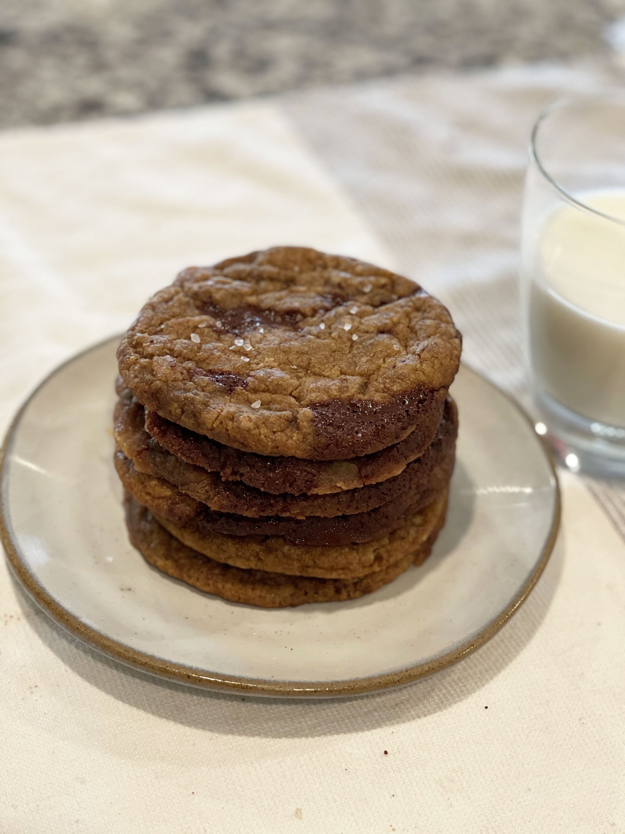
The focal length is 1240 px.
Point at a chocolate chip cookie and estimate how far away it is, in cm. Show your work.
Location: (292, 355)
Opposite edges: (120, 347), (457, 362)
Size in the image = sqrt((457 - 120)^2 + (362 - 347)^2) = 337 px
Physical size: about 10.1 cm
Depth = focal length * physical size / size in the image = 1240 * 10.1 / 337 = 37.2 cm
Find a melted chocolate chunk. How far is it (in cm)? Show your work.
Location: (370, 422)
Opposite edges: (315, 437), (443, 400)
Size in the image = sqrt((443 - 315)^2 + (437 - 400)^2) = 133 px
Physical size: about 3.8 cm
Depth = focal length * physical size / size in the image = 1240 * 3.8 / 133 = 35.4 cm
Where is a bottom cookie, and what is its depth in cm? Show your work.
Location: (252, 580)
Opposite edges: (130, 540), (420, 563)
Size in the image = sqrt((420 - 130)^2 + (563 - 540)^2) = 291 px
Physical size: about 9.1 cm
Depth = focal length * physical size / size in the image = 1240 * 9.1 / 291 = 38.8 cm
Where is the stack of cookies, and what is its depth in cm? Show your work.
Location: (287, 427)
Opposite edges: (210, 592), (360, 262)
Size in the image = sqrt((360 - 210)^2 + (592 - 262)^2) = 362 px
Physical size: about 10.9 cm
Depth = focal length * physical size / size in the image = 1240 * 10.9 / 362 = 37.3 cm
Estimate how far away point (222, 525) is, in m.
0.373
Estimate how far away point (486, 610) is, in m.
0.379
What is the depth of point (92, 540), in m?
0.399
